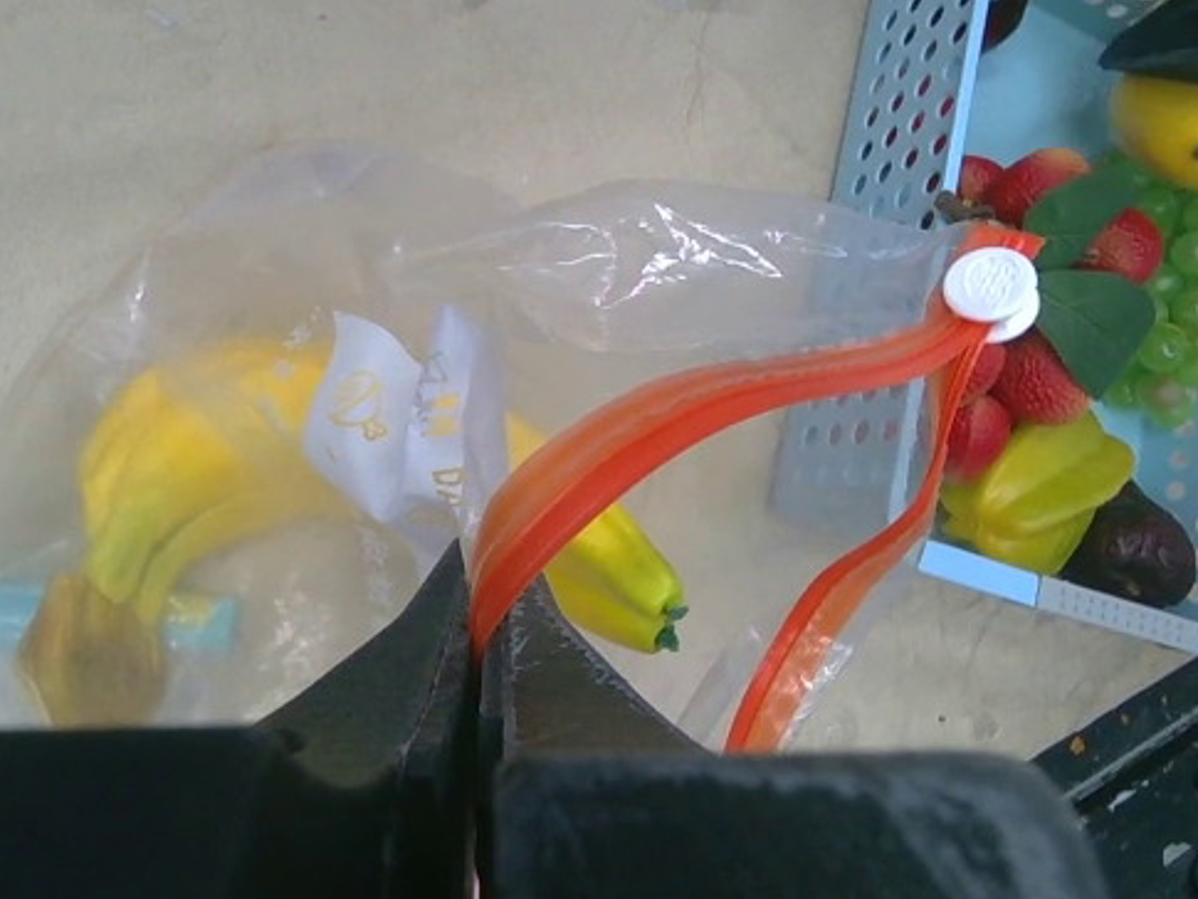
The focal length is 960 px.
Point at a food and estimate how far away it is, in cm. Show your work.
Pixel: (1132, 556)
Endpoints: (1089, 524), (1190, 586)
Span in the image = √((1190 - 1089)² + (586 - 524)²) = 119 px
Actual span ≈ 4.7 cm
Distance from the camera = focal length × actual span / span in the image = 960 × 4.7 / 119 = 37.9 cm
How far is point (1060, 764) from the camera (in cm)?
42.2
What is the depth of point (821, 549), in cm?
38.2
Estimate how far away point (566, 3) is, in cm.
36.8
